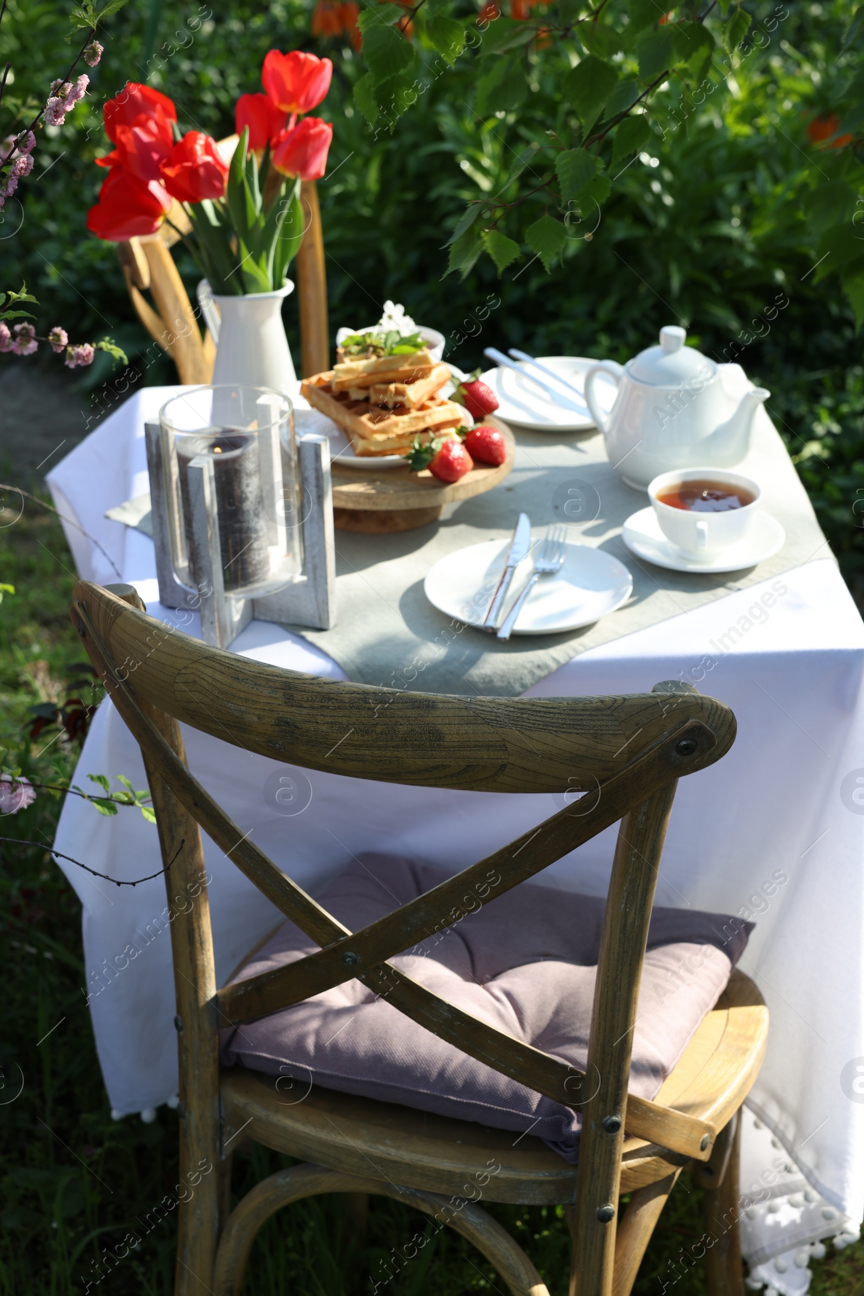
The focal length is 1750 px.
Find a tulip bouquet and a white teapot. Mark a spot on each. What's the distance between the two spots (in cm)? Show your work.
Tulip bouquet: pixel (219, 179), depth ~ 178.1 cm
White teapot: pixel (671, 413), depth ~ 188.2 cm
Offset across the image ~ 52.5 cm
Depth offset = 188.2 - 178.1 = 10.1 cm
Straight-line distance = sqrt(offset across the image**2 + depth offset**2) = sqrt(52.5**2 + 10.1**2) = 53.5 cm
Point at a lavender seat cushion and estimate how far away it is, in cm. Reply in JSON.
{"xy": [490, 984], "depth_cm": 159.3}
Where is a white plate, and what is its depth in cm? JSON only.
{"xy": [548, 595], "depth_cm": 172.5}
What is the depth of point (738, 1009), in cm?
164.0
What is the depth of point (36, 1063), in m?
2.163
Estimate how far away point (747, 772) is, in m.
1.661
